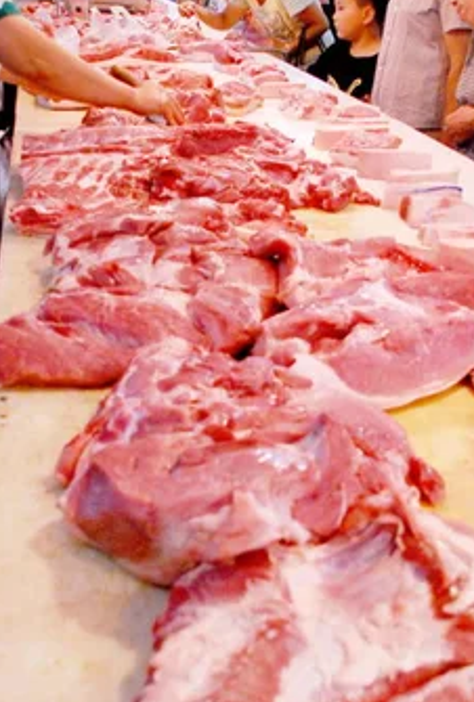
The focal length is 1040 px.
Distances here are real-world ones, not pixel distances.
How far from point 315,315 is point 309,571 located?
0.81 meters

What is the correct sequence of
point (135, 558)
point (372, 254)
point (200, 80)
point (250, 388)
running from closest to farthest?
point (135, 558), point (250, 388), point (372, 254), point (200, 80)

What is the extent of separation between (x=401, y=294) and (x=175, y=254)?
1.81 feet

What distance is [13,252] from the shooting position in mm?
2564

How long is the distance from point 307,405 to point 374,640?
1.68 feet

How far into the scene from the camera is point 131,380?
168 cm

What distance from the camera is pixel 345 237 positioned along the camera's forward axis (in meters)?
2.75

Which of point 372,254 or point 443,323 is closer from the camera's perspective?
point 443,323

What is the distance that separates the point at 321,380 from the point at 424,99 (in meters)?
3.41

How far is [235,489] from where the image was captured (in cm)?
134

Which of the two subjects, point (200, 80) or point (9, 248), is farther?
point (200, 80)

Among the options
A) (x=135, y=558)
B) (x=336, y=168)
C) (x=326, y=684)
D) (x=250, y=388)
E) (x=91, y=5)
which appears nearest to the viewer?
(x=326, y=684)

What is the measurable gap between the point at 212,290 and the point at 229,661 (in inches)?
43.0

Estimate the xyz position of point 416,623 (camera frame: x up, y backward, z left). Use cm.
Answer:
(-31, -119, -21)

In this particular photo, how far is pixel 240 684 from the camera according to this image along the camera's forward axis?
1089 millimetres

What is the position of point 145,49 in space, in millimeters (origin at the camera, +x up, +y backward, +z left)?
(1554, -5341, 468)

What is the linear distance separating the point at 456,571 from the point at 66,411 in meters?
0.79

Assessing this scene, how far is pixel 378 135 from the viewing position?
3795mm

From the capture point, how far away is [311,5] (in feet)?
22.7

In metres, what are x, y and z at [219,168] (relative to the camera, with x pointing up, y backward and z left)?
(0.55, -3.10, 0.05)

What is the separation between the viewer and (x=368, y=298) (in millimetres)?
2063

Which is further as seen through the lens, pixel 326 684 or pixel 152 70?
pixel 152 70

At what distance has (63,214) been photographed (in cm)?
270
